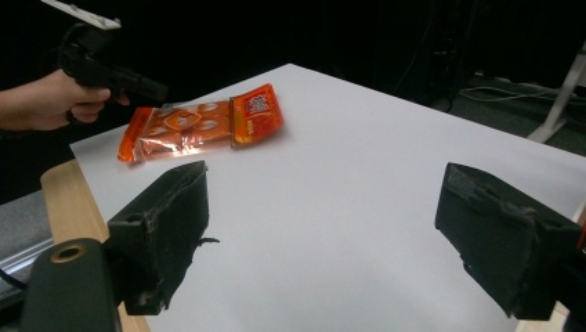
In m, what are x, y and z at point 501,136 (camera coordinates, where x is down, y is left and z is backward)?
(-0.042, -0.300, -0.429)

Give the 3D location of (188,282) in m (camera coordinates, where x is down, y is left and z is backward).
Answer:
(0.113, 0.100, -0.288)

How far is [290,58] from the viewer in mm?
1619

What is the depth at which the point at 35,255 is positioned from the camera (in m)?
1.156

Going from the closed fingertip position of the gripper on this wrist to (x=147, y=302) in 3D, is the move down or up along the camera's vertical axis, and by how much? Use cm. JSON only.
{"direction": "down", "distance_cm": 2.5}

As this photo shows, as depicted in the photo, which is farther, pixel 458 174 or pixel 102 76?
pixel 102 76

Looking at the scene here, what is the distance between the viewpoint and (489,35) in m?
1.892

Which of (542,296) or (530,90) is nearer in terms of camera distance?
(542,296)

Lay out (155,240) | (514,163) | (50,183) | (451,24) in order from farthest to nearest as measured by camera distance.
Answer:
(451,24), (50,183), (514,163), (155,240)

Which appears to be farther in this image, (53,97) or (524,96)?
(524,96)

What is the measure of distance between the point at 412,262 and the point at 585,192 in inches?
8.86

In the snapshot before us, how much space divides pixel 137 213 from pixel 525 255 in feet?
0.277

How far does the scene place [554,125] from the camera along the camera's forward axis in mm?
1450

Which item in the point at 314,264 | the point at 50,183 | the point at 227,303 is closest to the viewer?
the point at 227,303

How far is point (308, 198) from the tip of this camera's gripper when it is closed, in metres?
0.255

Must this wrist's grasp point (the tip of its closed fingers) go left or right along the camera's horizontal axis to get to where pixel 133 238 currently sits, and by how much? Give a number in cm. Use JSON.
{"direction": "left", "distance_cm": 4.2}

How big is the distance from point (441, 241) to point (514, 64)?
2128mm

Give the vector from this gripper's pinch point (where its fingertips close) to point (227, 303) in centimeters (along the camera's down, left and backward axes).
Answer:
(11.7, 6.7, -15.6)

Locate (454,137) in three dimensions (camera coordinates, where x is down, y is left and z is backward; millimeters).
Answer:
(-41, -237, -438)

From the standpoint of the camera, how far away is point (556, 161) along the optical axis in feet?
1.242

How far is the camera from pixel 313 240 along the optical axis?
0.316 meters

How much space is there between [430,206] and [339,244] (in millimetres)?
116

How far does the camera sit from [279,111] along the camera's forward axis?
51.7cm

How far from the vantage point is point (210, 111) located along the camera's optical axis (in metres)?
0.529

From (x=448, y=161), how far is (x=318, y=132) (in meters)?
0.192

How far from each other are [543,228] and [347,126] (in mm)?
436

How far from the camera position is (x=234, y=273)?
29.2 cm
